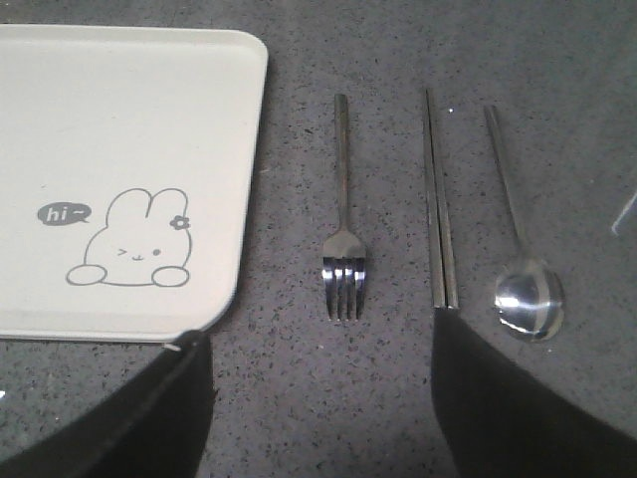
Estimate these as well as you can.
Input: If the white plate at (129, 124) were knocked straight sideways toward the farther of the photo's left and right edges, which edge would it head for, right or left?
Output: right
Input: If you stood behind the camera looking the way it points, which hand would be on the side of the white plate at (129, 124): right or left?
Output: left
